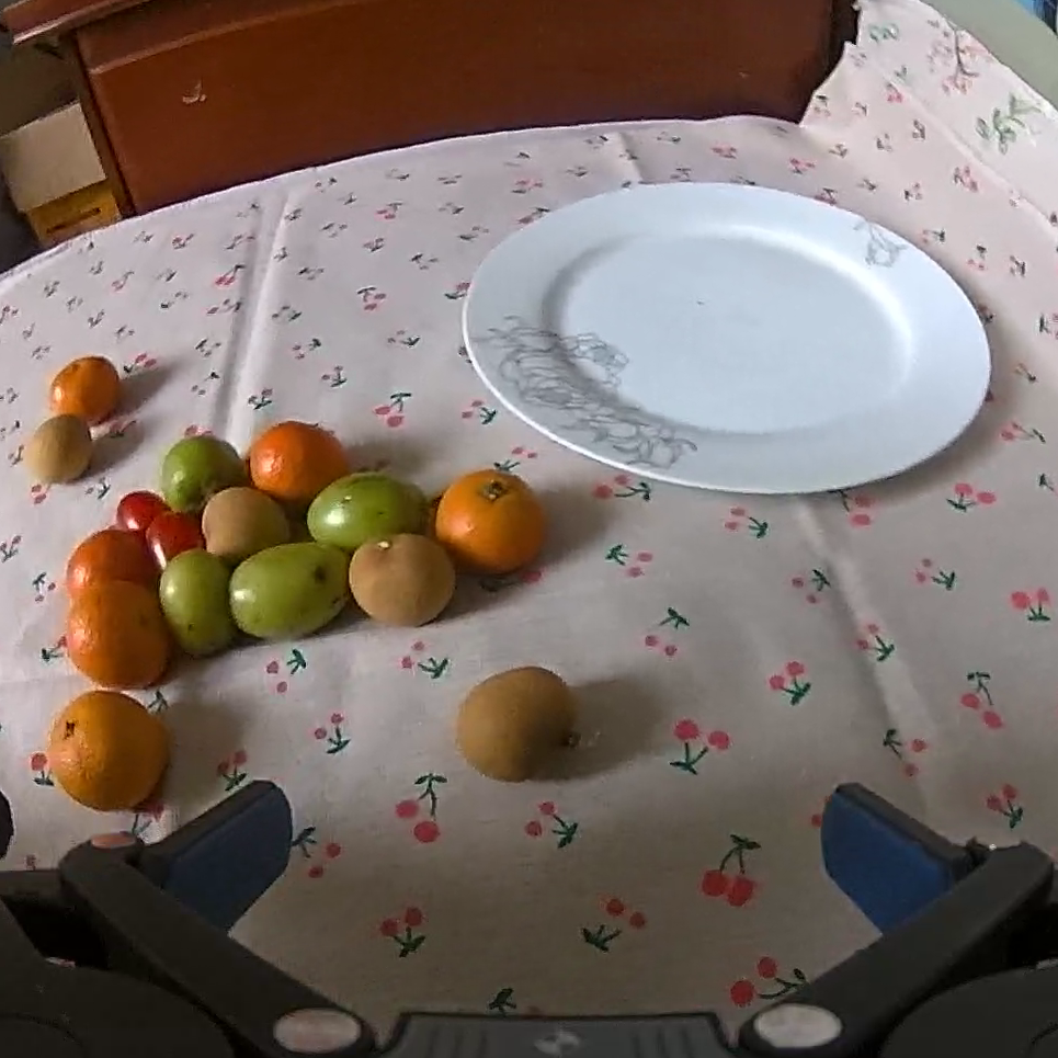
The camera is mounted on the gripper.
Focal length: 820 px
### How much is the width of the lone brown fruit at x=515, y=724? [millimeters] Return JSON.
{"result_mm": 31}

### distance from camera to the lone brown fruit at x=515, y=724? [millimeters] Return JSON.
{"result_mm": 191}

### distance from the lone brown fruit at x=515, y=724 to the empty white plate at x=930, y=378? [millimeters] Return JSON.
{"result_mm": 203}

